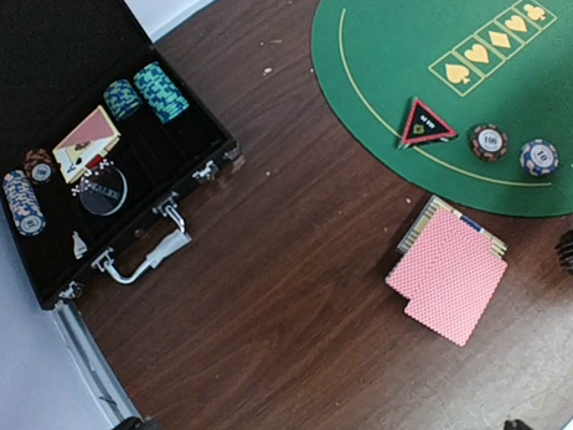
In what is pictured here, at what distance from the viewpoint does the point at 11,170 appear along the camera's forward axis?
48.7 cm

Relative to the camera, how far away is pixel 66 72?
45.9 cm

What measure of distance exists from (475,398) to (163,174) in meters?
0.407

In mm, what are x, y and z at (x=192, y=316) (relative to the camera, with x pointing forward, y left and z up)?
(421, 99, -105)

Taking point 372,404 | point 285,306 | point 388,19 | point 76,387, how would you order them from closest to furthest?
point 372,404
point 285,306
point 76,387
point 388,19

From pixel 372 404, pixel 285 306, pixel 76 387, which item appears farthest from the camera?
pixel 76 387

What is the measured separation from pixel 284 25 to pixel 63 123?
1.055 feet

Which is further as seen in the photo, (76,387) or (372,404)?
(76,387)

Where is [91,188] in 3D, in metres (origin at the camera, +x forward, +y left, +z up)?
(0.468, 0.236, 0.033)

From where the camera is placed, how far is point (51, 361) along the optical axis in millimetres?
427

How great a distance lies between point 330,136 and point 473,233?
18.8 cm

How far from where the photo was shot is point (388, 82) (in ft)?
1.517

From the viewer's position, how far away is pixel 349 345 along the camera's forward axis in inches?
15.10

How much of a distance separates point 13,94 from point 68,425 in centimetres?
39.5

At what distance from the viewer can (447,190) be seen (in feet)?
1.347

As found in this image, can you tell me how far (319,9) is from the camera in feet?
1.703

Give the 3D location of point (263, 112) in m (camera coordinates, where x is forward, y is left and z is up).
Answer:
(0.482, 0.028, 0.121)

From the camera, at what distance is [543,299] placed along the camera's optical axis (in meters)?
0.358

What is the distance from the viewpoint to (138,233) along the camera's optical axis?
450 mm

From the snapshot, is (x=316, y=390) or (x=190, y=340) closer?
(x=316, y=390)

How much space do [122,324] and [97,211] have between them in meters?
0.135

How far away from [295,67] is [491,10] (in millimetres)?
283

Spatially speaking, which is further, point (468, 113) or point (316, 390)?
point (468, 113)
